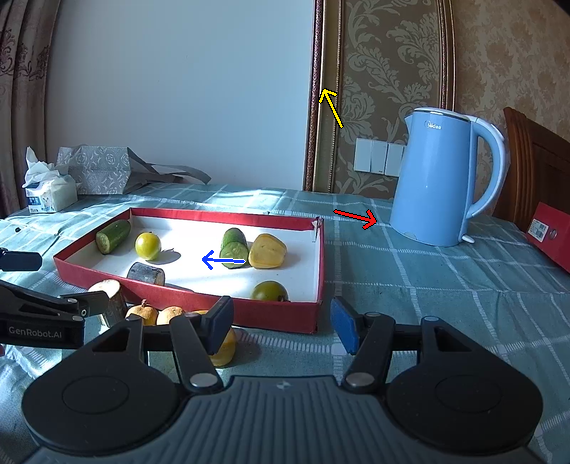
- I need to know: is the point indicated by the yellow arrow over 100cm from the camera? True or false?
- false
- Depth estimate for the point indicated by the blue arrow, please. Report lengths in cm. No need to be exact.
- 32cm
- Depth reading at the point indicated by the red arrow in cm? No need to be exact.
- 49cm
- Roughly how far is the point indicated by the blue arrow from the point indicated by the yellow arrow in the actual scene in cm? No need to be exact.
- 54cm
